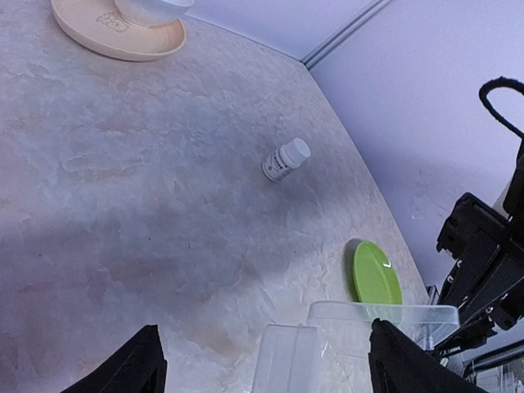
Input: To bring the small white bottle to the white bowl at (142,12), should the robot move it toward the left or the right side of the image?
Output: Left.
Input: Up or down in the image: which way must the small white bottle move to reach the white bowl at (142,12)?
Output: Up.
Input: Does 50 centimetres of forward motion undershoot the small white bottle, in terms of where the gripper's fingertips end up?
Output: Nope.
